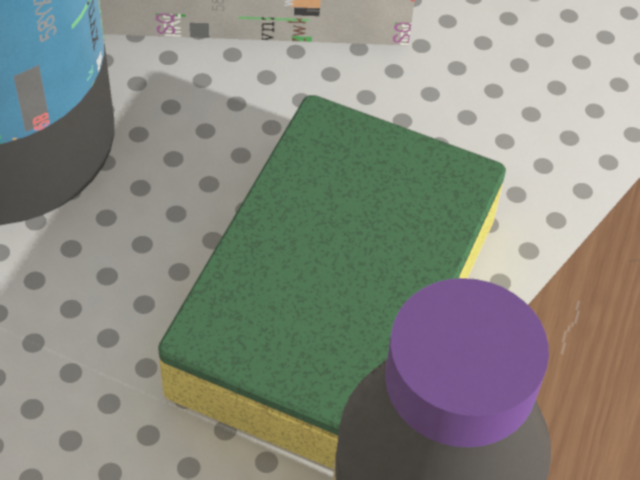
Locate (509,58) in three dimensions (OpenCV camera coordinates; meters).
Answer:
(0.066, -0.063, 0.485)

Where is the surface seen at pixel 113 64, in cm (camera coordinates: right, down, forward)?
(-7.1, -6.0, 47.6)

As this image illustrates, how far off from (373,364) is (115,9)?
16.7cm

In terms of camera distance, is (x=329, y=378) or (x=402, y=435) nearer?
(x=402, y=435)

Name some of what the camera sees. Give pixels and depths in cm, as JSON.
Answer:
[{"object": "sponge", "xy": [323, 272], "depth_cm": 39.8}]

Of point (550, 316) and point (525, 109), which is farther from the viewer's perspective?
point (525, 109)

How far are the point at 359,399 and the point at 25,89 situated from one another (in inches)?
6.11

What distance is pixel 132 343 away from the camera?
414mm

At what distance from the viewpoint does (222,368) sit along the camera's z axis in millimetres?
379

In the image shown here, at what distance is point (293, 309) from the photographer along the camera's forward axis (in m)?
0.390

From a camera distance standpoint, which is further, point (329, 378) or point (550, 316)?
point (550, 316)

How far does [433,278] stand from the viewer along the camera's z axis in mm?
398

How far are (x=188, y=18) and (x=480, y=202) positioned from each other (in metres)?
0.129

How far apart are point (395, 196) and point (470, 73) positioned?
0.085 m

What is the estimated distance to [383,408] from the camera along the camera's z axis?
0.908 feet

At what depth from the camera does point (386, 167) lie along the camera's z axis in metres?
0.420

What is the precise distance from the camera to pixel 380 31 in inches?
18.87

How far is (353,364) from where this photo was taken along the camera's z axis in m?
0.381
